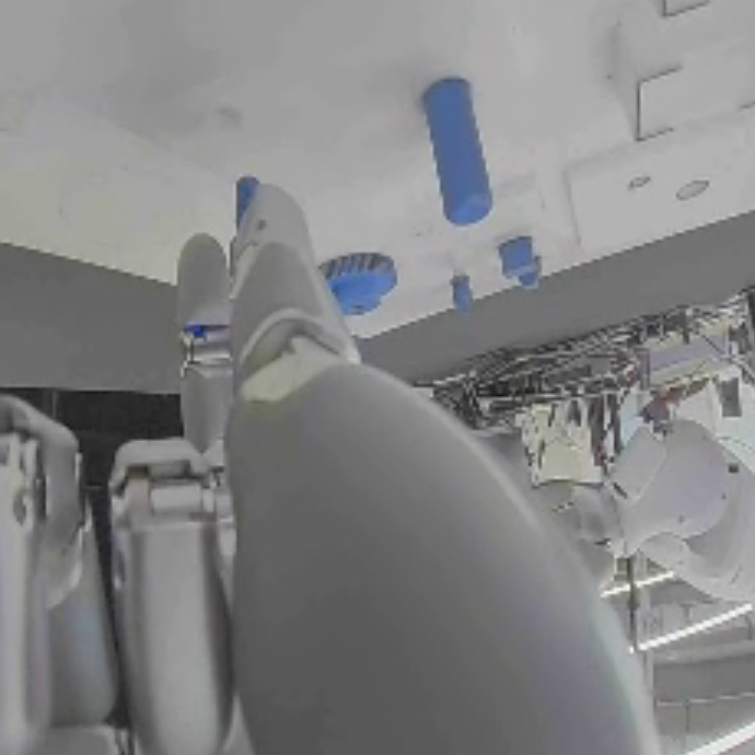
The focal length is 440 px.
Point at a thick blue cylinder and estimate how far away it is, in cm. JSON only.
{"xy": [457, 146], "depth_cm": 13.3}
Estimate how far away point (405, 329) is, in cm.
48.3
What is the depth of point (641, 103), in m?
0.13
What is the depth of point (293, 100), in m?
0.14
